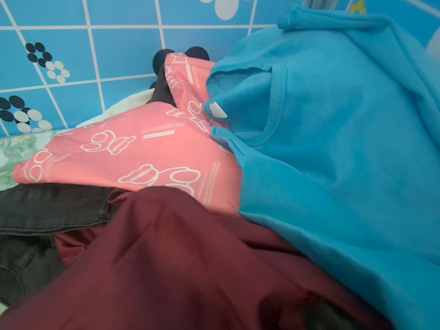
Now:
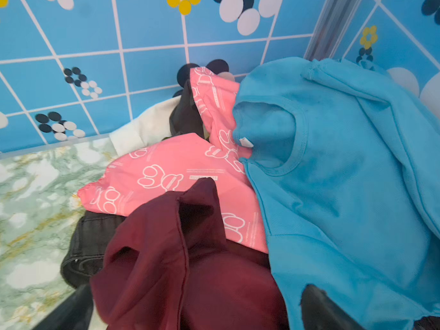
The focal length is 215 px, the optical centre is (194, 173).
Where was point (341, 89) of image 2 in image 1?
[325, 26]
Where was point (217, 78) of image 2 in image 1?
[193, 59]
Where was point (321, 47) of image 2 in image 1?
hidden
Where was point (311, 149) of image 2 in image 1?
[292, 96]
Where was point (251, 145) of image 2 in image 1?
[225, 114]
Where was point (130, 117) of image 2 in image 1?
[102, 109]
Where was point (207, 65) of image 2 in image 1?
[185, 52]
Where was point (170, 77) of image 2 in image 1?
[146, 64]
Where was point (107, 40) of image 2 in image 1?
[73, 12]
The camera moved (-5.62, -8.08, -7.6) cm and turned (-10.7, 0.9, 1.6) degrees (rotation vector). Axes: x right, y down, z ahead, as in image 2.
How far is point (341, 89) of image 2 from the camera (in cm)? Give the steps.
Match in image 1: (325, 26)
Lens distortion: small, but non-square pixels can throw off triangulation
Depth ≈ 25.9 cm
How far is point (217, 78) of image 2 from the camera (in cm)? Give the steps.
Match in image 1: (193, 59)
Lens distortion: small, but non-square pixels can throw off triangulation
Depth ≈ 40.0 cm
